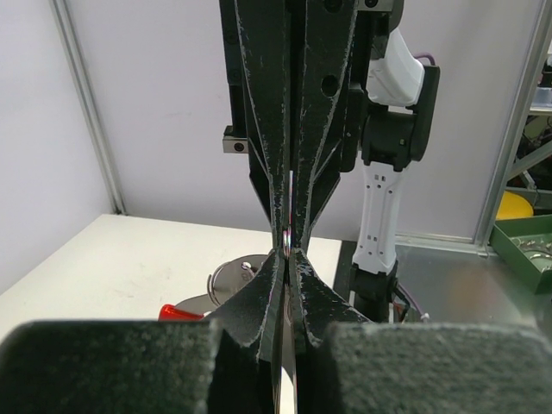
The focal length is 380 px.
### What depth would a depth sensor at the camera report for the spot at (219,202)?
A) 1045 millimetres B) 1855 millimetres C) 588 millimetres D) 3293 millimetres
A

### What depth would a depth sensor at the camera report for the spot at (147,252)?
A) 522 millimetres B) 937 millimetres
B

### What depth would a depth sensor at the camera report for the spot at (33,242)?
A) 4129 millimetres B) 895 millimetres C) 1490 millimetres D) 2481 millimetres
B

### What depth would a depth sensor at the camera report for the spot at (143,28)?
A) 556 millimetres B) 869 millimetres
B

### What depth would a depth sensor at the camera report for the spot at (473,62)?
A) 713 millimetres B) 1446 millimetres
A

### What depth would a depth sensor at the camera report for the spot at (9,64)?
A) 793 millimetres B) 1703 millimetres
A

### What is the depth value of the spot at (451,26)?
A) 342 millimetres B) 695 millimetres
B

